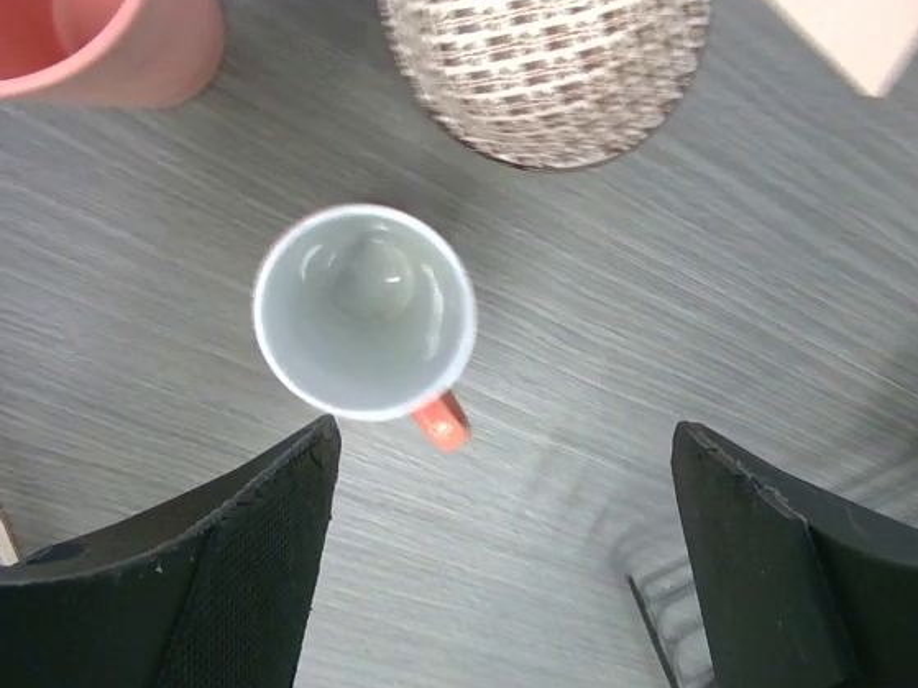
**Determine whether the patterned bowl at (582, 74) lies to the right or left of the gripper in image coordinates.**
Right

**Relative to the orange handled cup at (363, 301), how far left/right, up/down and forward/back is the patterned bowl at (582, 74), using the camera's directions? [mm]**
92 mm to the right / 79 mm up / 49 mm back

